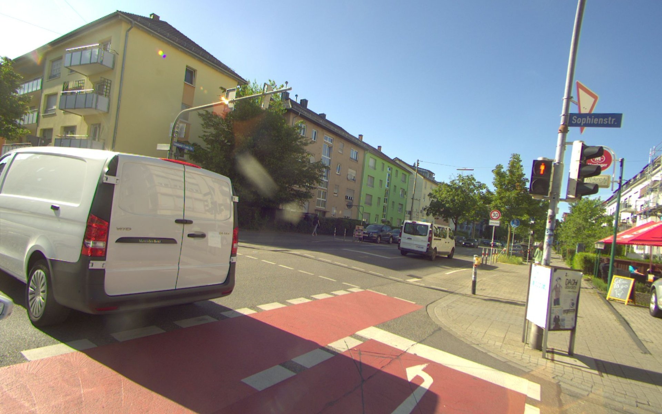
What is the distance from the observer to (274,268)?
910 centimetres

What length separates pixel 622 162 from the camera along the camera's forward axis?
1181cm

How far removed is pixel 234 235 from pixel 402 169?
5991cm

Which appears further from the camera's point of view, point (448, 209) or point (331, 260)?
point (448, 209)

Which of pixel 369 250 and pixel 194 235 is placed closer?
pixel 194 235

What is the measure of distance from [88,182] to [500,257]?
84.5 ft

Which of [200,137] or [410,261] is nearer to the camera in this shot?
[410,261]

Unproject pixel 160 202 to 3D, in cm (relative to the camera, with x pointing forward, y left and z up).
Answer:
(338, 171, 13)

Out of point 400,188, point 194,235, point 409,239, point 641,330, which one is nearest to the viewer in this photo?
point 194,235

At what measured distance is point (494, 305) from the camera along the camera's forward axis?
8430 millimetres

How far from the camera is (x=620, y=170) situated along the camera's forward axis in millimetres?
11750

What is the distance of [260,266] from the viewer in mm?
9132

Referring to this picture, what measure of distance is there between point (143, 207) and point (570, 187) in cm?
574

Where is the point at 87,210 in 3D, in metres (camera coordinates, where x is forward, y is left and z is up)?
(3.15, 2.27, 0.05)

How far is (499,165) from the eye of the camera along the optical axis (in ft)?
87.3

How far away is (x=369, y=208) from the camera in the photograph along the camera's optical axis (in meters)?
52.5

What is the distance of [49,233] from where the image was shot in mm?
3403

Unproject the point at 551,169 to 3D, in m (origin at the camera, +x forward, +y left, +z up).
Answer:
(5.27, -3.39, 0.69)

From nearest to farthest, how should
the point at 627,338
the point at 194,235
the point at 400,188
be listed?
the point at 194,235 → the point at 627,338 → the point at 400,188

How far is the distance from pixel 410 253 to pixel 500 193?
32.1 feet

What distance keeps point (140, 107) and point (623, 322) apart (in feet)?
87.2

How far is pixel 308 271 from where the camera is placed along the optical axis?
936 cm

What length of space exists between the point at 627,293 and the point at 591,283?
4547 millimetres
